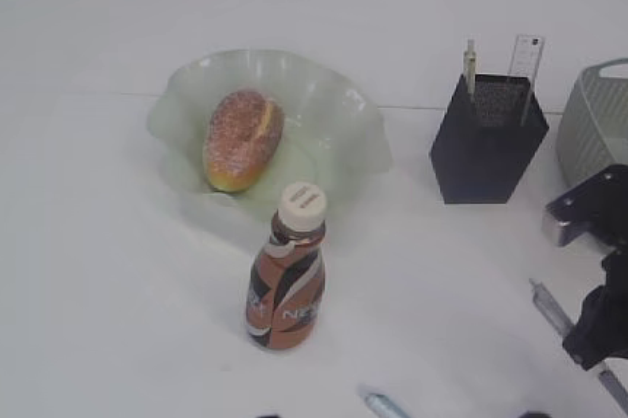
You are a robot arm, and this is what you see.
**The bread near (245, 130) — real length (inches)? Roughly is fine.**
about 4 inches

